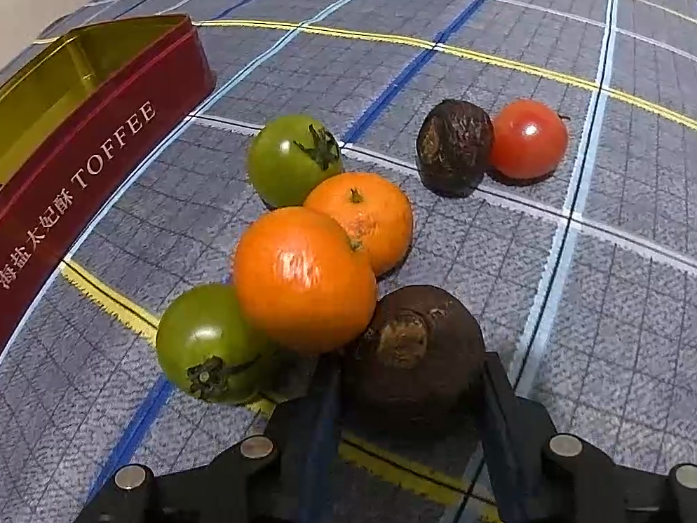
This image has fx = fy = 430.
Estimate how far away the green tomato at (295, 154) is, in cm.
15.7
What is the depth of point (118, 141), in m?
0.177
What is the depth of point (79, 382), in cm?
12.4
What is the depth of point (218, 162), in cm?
19.0
